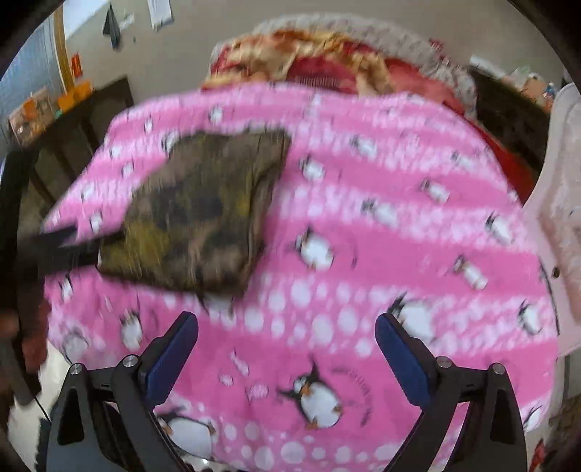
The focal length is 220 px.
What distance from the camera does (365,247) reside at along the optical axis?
223 millimetres

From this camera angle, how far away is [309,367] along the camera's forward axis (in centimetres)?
15.6

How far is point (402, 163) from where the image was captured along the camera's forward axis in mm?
311

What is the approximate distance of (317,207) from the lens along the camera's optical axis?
259mm

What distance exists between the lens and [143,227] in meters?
0.230

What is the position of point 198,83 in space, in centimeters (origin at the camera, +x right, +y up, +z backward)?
(-61.8, 115.6, -113.6)

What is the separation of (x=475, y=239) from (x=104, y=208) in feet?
1.936

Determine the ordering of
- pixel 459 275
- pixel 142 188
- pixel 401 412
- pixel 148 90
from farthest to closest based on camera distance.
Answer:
pixel 148 90 > pixel 142 188 > pixel 459 275 > pixel 401 412

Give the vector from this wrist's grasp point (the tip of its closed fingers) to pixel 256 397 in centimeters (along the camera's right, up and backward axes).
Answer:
(-2.5, -7.7, -1.4)

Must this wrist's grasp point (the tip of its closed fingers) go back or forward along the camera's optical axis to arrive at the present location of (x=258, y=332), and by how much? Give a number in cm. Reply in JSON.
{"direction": "forward", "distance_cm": 4.6}

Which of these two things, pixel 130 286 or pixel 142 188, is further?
pixel 142 188

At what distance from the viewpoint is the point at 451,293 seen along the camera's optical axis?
0.184 m

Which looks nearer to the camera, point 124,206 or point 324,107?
point 124,206

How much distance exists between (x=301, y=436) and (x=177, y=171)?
352 mm

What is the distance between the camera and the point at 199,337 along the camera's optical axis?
0.570ft

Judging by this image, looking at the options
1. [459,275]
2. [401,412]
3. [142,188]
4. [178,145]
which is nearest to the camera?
[401,412]

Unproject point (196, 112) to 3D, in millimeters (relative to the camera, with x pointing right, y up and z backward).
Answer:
(-195, 295, -383)

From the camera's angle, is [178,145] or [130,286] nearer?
[130,286]

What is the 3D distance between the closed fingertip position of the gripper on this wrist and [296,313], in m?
0.058

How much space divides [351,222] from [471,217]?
186mm

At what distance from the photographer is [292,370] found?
156 millimetres

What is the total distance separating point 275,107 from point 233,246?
310mm

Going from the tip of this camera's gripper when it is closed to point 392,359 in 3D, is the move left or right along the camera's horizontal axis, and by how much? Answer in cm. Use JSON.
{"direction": "right", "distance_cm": 4.7}

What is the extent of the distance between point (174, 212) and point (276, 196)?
0.419 feet

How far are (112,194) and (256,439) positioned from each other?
443 mm

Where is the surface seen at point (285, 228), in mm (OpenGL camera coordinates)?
(-2, 23, -242)

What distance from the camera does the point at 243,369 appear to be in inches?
6.18
